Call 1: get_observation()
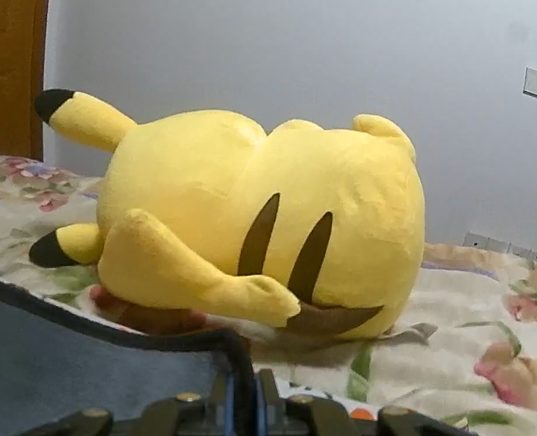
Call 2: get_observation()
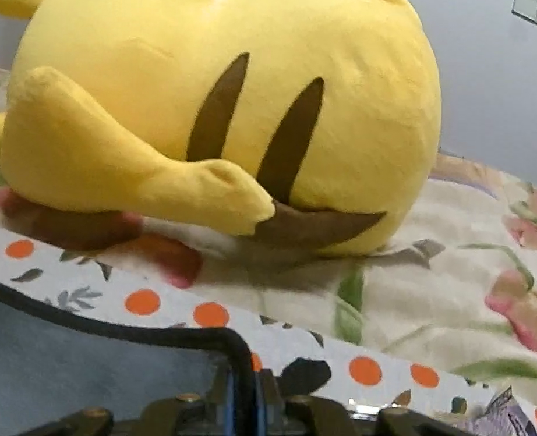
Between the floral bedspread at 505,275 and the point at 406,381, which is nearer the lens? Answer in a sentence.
The point at 406,381 is closer to the camera.
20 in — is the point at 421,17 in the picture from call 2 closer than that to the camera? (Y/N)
N
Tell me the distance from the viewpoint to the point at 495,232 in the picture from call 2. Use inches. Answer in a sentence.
It's roughly 19.3 in from the lens.
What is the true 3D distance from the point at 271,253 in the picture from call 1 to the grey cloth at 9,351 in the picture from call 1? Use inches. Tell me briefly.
Approximately 11.7 in.
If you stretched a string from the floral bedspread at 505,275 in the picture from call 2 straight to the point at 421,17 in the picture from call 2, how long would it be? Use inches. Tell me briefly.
Straight line: 41.4 in.
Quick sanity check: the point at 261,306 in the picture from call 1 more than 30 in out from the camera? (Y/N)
N
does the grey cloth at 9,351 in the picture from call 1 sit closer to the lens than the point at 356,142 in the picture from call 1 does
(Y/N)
Y
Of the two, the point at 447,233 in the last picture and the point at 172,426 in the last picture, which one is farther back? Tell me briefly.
Probably the point at 447,233 in the last picture.
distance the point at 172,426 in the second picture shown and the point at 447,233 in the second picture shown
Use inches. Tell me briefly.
Somewhere around 17.1 in.
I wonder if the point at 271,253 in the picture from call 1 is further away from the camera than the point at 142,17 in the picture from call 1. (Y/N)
N
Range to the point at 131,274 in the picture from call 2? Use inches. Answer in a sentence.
It's roughly 10.5 in from the lens.
